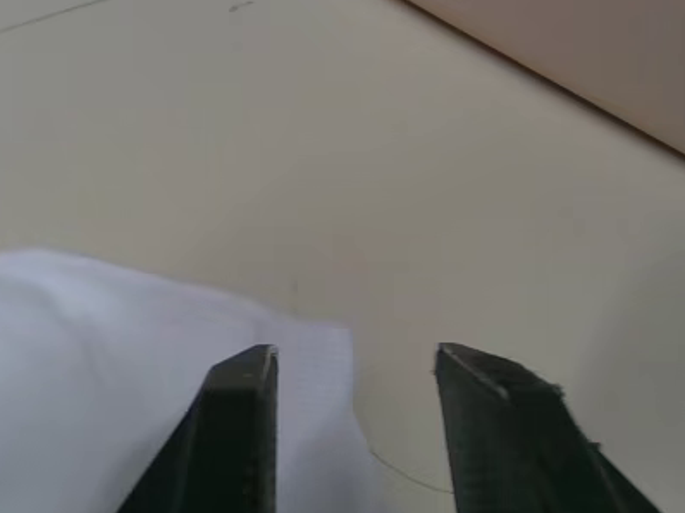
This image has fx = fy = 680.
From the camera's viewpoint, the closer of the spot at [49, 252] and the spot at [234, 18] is the spot at [49, 252].
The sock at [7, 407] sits 0.11 m from the camera.
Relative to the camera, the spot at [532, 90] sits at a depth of 0.25 m.
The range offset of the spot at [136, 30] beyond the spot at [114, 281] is 0.08 m.
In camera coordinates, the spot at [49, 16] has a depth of 0.20 m.
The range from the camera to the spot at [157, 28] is 0.21 m.
